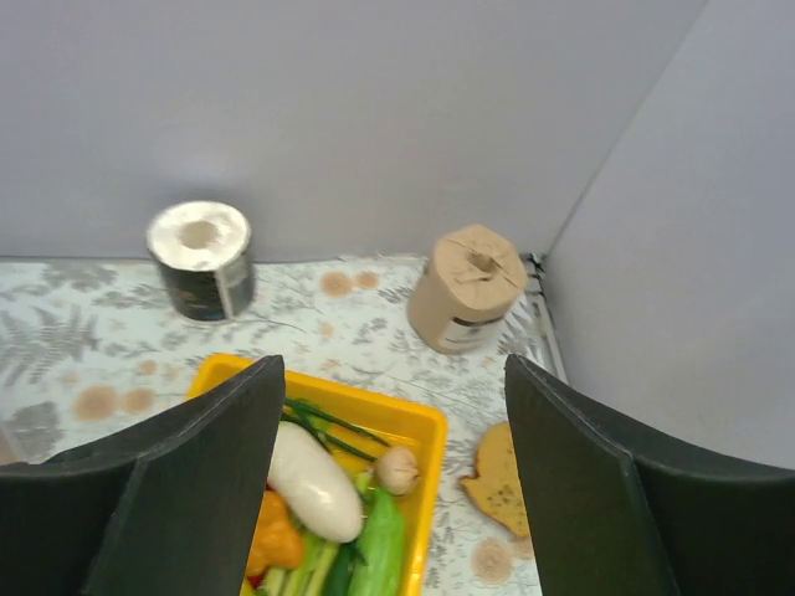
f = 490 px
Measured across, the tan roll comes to 9.8 cm.
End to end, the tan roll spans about 15.3 cm.
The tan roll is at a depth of 50.3 cm.
